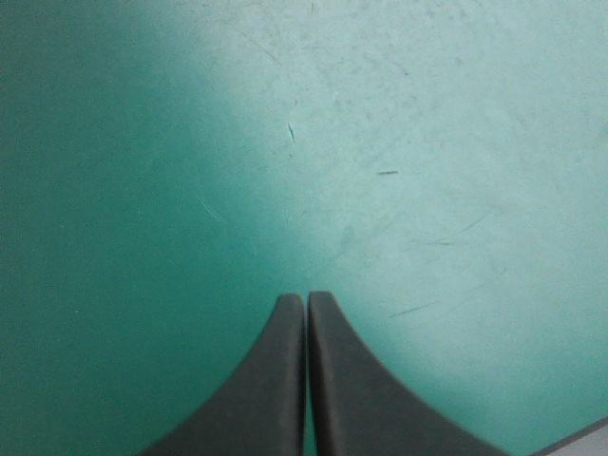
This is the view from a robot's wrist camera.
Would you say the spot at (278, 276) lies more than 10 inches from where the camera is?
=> No
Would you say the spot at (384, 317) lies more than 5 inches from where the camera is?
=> Yes
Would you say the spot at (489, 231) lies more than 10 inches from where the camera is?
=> No
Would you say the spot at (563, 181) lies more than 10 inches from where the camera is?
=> No
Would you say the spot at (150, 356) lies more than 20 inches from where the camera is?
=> No
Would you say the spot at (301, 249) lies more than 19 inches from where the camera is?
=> No
